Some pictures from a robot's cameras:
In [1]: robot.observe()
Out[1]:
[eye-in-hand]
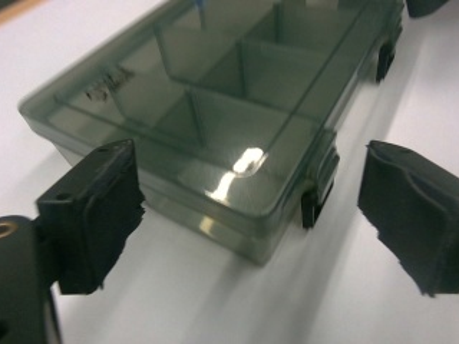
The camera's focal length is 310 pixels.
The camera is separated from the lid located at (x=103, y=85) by 15.3 cm.
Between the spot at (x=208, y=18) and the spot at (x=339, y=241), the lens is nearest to the spot at (x=339, y=241).
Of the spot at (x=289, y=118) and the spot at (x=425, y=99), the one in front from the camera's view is the spot at (x=289, y=118).
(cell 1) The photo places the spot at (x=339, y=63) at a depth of 14.3 cm.
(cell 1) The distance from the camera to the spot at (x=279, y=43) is 21.4 cm.
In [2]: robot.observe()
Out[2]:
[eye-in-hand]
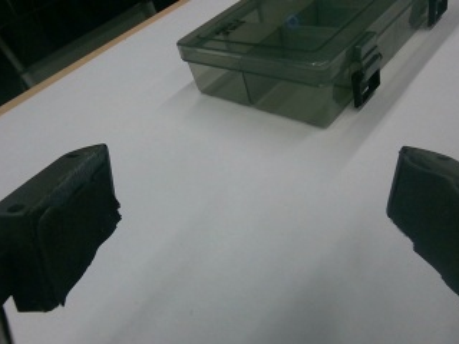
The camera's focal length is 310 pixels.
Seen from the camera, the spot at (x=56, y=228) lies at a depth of 6.9 cm.
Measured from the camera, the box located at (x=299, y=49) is 18.6 cm away.
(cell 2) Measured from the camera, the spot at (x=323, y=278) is 13.2 cm away.
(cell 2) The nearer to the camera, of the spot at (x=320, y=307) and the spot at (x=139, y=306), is the spot at (x=320, y=307).
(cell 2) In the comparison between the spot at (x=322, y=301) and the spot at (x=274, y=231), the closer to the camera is the spot at (x=322, y=301).
